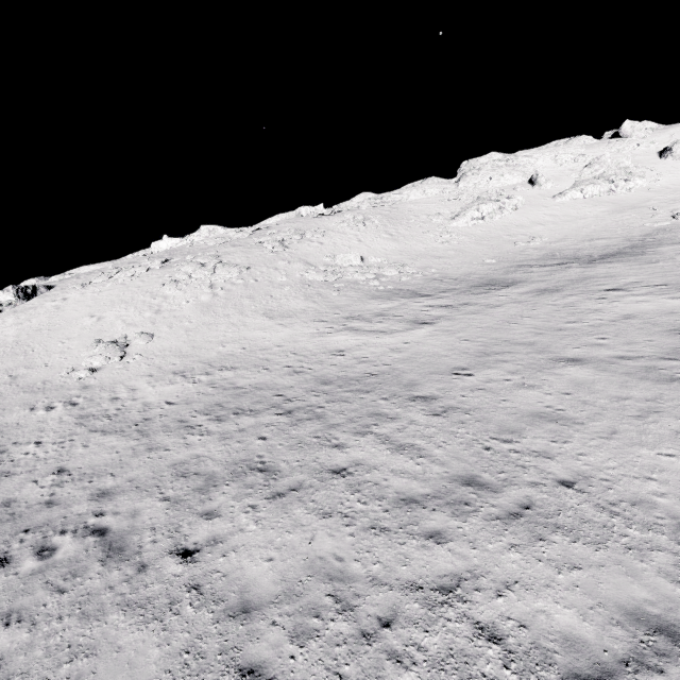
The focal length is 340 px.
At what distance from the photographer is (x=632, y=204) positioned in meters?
41.2

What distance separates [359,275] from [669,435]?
2398cm

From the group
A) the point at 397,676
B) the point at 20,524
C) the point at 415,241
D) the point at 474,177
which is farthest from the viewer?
the point at 474,177

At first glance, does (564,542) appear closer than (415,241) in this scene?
Yes

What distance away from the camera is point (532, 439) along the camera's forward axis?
32.6 feet

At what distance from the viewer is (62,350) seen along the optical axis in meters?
23.7

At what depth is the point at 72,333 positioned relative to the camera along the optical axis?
85.0 ft

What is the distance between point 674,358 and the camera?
12.9 meters

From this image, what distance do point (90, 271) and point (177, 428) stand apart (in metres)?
39.2

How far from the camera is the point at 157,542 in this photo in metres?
8.49

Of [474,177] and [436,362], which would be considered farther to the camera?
[474,177]

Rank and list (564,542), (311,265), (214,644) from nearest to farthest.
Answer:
(214,644), (564,542), (311,265)

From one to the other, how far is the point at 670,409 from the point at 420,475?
319 inches

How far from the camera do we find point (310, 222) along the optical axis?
45625 mm

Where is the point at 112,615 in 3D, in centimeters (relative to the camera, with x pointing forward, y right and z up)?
(689, -462, -559)

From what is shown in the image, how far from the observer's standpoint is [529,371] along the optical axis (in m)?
13.5

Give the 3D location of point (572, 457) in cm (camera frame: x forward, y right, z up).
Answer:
(911, 622, -315)

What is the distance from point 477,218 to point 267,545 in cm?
4553

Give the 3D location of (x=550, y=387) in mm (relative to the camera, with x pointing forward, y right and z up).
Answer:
(12266, 7609, -1706)

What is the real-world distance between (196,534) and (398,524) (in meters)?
5.05

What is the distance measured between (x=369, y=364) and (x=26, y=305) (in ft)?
120

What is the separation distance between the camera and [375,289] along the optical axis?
28453 mm

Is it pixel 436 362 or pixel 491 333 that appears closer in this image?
pixel 436 362
